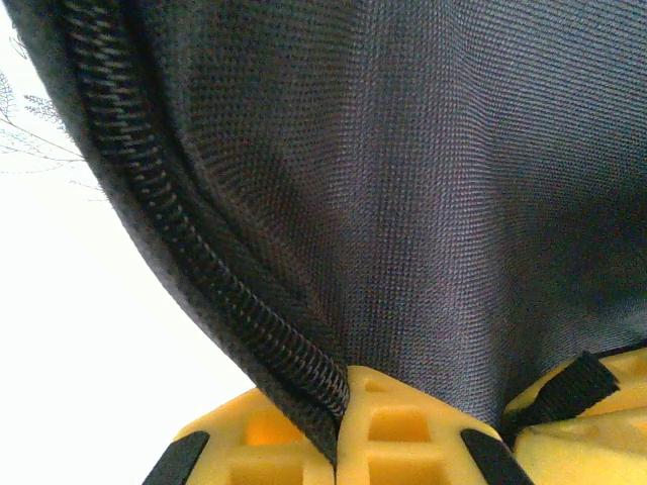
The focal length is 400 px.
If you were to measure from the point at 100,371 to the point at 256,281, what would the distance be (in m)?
0.135

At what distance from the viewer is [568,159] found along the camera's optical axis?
127mm

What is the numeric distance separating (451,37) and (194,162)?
0.074 metres

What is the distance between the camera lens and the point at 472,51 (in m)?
0.101

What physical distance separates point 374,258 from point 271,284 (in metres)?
0.040

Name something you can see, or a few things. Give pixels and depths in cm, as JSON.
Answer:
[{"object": "zipper", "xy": [202, 262], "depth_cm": 5.7}]

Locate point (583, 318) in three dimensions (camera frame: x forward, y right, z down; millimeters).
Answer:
(142, 93, 27)

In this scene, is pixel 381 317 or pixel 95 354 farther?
pixel 95 354

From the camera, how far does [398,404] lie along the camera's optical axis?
0.072 metres

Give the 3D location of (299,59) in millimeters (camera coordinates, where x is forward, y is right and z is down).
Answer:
(76, -5, -36)

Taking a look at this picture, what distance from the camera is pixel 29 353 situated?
5.95 inches

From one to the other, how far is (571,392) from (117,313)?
0.161 metres

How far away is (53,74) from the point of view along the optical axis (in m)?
0.046

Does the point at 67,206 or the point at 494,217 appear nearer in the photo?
the point at 494,217

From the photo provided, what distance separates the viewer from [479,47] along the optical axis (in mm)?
102

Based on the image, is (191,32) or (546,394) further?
(546,394)

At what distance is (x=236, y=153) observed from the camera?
69 millimetres

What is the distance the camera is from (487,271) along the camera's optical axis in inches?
4.43
